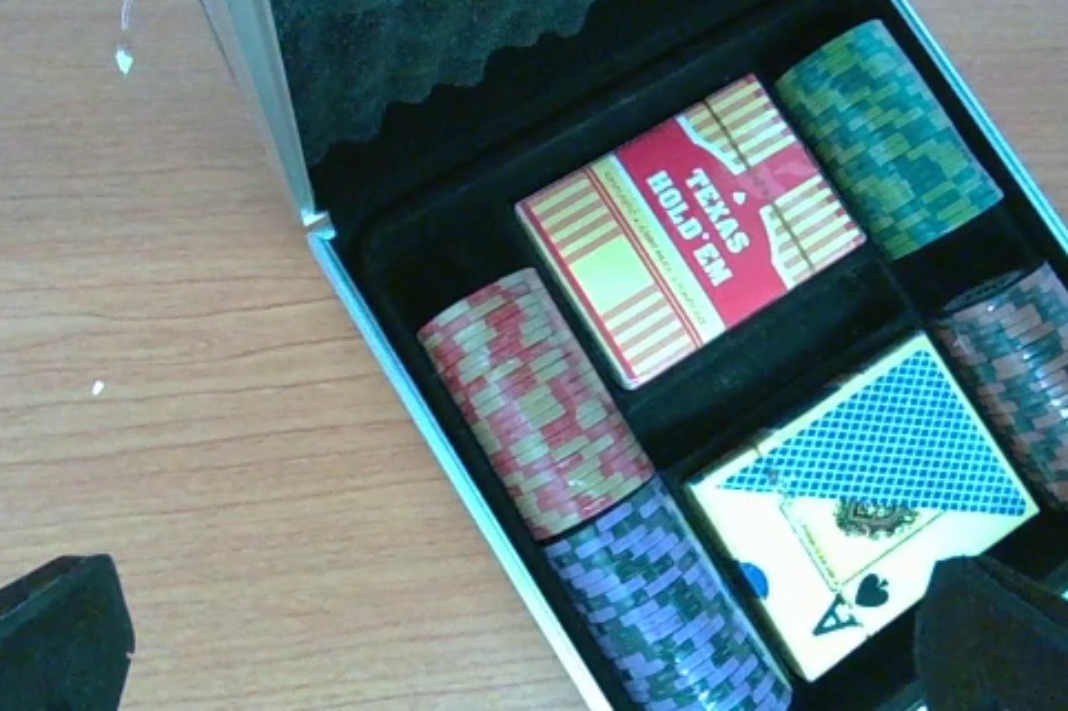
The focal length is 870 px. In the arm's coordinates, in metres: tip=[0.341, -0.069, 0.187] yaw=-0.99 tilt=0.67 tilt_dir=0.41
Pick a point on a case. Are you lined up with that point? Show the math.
Case: at (404, 207)
Where the gripper would land if lowered vertically: (447, 536)
Error right in the image ~ -0.017 m
Error up in the image ~ 0.091 m
Image right, in the arm's axes = (cos(yaw), sin(yaw)) = (cos(-0.99), sin(-0.99)) = (0.549, -0.836)
Image up, in the arm's axes = (-sin(yaw), cos(yaw)) = (0.836, 0.549)
Move = error right * image right + error up * image up = -0.017 * (0.549, -0.836) + 0.091 * (0.836, 0.549) = (0.067, 0.064) m
Target = tip + move = (0.341, -0.069) + (0.067, 0.064) = (0.408, -0.005) m
Length of the move = sqrt(0.067**2 + 0.064**2) = 0.093 m
Lined up (within 0.02 m)? 0.093 >= 0.02, so no
